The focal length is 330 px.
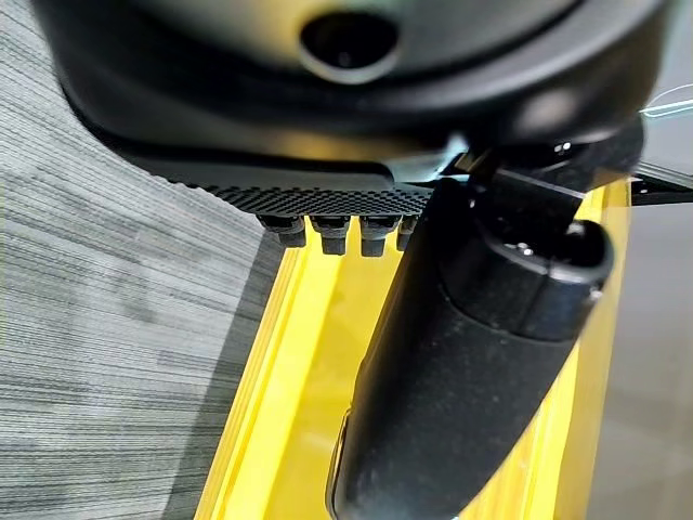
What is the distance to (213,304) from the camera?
0.643m

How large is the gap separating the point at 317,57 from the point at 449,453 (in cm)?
8.1

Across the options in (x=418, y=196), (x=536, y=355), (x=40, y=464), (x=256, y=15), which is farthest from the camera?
(x=40, y=464)

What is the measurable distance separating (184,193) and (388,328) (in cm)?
62.8

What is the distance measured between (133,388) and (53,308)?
7.05 inches

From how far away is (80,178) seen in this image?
0.480 m

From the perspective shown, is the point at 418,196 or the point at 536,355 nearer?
the point at 536,355

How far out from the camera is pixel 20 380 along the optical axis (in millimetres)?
456

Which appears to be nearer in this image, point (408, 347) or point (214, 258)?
point (408, 347)

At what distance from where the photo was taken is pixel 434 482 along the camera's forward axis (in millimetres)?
80

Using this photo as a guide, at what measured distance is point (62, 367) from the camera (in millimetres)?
490

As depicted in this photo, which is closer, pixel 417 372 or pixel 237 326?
pixel 417 372

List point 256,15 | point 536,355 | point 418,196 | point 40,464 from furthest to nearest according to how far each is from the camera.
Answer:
point 40,464 > point 418,196 > point 536,355 > point 256,15

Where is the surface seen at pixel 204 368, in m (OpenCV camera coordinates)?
(-0.314, 0.188, 0.641)

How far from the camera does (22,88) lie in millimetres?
424

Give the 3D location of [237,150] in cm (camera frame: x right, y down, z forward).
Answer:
(-2.1, -2.1, 5.5)

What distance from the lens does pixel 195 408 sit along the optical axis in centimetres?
63.6

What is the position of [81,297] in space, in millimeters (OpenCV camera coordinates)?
(-433, 37, 498)

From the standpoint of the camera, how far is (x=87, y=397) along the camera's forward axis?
516 millimetres

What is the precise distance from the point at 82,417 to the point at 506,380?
0.685 metres

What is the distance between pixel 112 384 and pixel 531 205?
2.239 feet

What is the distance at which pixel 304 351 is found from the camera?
0.528 meters

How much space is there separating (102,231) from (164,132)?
23.38 inches
